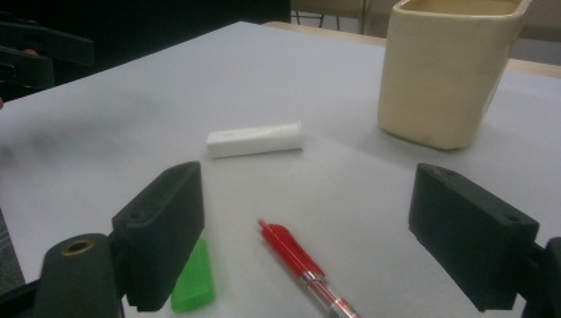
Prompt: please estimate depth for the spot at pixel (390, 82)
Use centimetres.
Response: 24.4 centimeters.

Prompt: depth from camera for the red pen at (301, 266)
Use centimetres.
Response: 17.2 centimeters.

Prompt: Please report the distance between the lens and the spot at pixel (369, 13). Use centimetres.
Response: 157.2 centimeters.

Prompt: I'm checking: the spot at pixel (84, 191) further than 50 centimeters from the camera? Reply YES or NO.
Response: NO.

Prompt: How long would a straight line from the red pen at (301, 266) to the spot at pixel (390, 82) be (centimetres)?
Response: 16.9 centimeters.

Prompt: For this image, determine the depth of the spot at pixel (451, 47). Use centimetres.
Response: 20.1 centimeters.

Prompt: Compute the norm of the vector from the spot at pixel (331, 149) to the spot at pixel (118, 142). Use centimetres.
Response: 22.8 centimeters.

